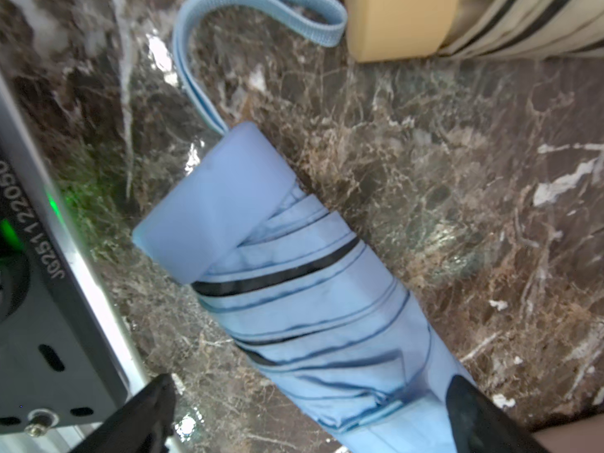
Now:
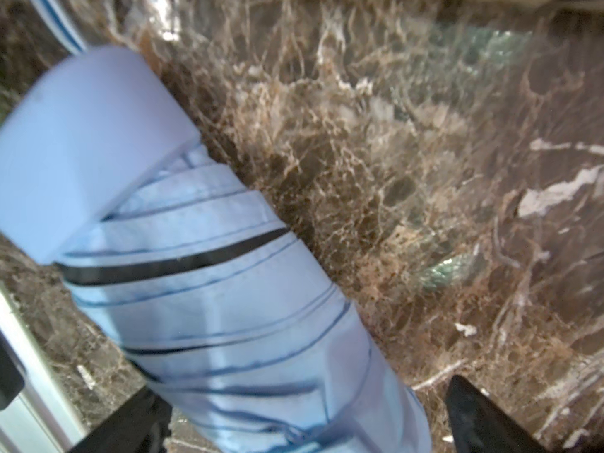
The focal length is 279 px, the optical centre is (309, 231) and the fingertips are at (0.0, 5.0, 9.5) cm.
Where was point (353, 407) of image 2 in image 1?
[424, 370]
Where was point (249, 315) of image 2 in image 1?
[345, 305]
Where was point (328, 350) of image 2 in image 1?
[402, 327]
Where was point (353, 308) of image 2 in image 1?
[412, 294]
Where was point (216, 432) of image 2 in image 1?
[319, 403]
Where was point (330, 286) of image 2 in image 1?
[393, 278]
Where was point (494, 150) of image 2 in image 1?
[510, 156]
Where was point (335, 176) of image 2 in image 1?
[387, 191]
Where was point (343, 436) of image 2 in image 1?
[420, 393]
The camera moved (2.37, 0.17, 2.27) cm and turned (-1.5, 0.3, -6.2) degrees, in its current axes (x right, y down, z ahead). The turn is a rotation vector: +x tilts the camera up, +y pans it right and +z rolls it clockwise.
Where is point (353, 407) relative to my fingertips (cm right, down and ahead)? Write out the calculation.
Same point in image 1: (424, 370)
Lens distortion: small
Corrected for the turn = (424, 370) rotated by (1.5, -0.3, 6.2) degrees = (406, 372)
Parallax in x = 406 − 353 = 53 px
Pixels from centre = 406 − 309 = 97 px
Depth = (focal length × move right − pixels from centre × move ahead) / parallax = (279 × 2.37 − 97 × 2.27) / 53 = (661.23 − 220.19) / 53 = 441.04 / 53 = 8.3 cm
Right of the camera ≈ 1.3 cm
Down from the camera ≈ 4.9 cm
From the fingertips = (right, down, depth) − fingertips = (1.3, 4.9, 8.3) − (0.0, 5.0, 9.5) = (1.3, -0.1, -1.2) cm
Would the fingertips close on that exact spot? yes
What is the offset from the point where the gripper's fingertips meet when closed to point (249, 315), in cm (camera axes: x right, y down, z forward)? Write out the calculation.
Same point in image 1: (345, 305)
Lens distortion: small
Corrected for the turn = (345, 305) rotated by (1.5, -0.3, 6.2) degrees = (336, 301)
Parallax in x = 336 − 249 = 87 px
Pixels from centre = 336 − 309 = 27 px
Depth = (focal length × move right − pixels from centre × move ahead) / parallax = (279 × 2.37 − 27 × 2.27) / 87 = (661.23 − 61.29) / 87 = 599.94 / 87 = 6.9 cm
Right of the camera ≈ -1.5 cm
Down from the camera ≈ 1.9 cm
From the fingertips = (right, down, depth) − fingertips = (-1.5, 1.9, 6.9) − (0.0, 5.0, 9.5) = (-1.5, -3.1, -2.6) cm
Would the fingertips close on that exact spot? no
